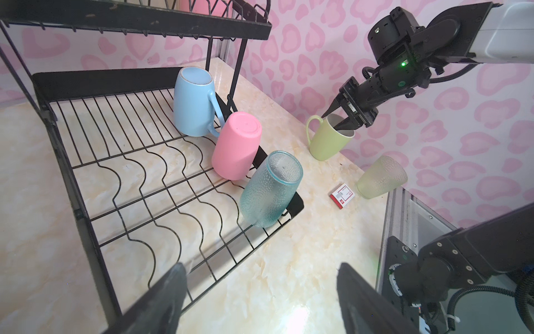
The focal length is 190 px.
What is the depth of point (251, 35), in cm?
24.3
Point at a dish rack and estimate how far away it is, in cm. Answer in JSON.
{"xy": [156, 208], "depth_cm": 29.2}
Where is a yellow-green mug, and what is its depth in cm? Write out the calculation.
Location: (329, 140)
Edge pixels: (309, 148), (342, 118)
Span in pixels = √((342 − 309)² + (148 − 118)²) = 45 px
Real span ≈ 11.5 cm
Distance = focal length × real span / span in pixels = 190 × 11.5 / 45 = 48.6 cm
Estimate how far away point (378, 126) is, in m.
0.561
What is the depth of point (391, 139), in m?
0.559
